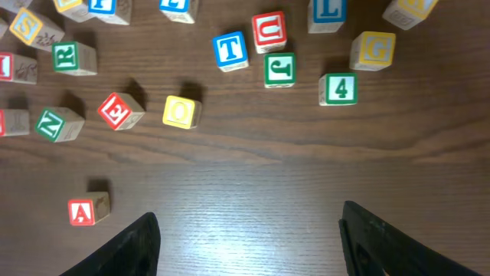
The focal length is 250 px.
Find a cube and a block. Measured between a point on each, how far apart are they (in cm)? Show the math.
Cube: pixel (338, 84), depth ≈ 23.9 cm
Block: pixel (121, 111), depth ≈ 26.2 cm
Offset across the image ≈ 22.2 cm
Depth offset = 26.2 - 23.9 = 2.3 cm
Distance = √(offset across the image² + depth offset²) = √(22.2² + 2.3²) = 22.3 cm
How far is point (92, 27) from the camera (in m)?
0.289
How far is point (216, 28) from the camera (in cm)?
27.6
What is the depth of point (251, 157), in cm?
28.4
